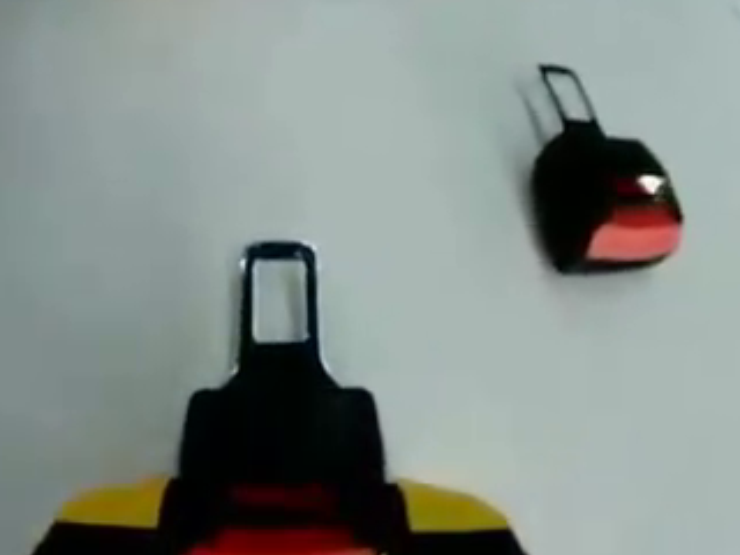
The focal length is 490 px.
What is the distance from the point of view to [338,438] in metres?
0.117

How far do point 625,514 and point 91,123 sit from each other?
0.237m

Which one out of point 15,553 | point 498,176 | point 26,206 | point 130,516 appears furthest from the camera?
point 498,176

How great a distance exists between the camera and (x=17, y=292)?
0.126m

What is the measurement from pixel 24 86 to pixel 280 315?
0.146 metres

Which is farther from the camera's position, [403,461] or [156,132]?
[156,132]

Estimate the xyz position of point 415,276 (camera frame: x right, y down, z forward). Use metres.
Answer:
(0.014, 0.000, 0.153)

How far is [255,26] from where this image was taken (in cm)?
18.1

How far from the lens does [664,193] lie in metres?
0.147

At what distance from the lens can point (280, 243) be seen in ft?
0.478

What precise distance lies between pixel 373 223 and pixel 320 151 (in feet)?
0.104

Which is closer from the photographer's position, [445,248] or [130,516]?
[130,516]

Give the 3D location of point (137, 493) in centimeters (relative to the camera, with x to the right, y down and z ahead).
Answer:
(-4.6, 4.6, 8.7)

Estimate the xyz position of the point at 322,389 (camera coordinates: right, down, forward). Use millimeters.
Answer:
(-12, 29, 126)

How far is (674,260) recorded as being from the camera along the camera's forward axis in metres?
0.178

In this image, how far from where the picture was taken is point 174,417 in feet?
0.410

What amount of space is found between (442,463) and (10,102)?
20.8cm

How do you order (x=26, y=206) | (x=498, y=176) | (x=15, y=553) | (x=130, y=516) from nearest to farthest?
1. (x=130, y=516)
2. (x=15, y=553)
3. (x=26, y=206)
4. (x=498, y=176)

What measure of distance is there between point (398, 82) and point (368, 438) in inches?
5.20

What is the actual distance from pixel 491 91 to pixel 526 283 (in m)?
0.083

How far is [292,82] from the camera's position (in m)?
0.172

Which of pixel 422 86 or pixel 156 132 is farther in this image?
pixel 422 86

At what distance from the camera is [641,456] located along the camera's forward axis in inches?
5.79
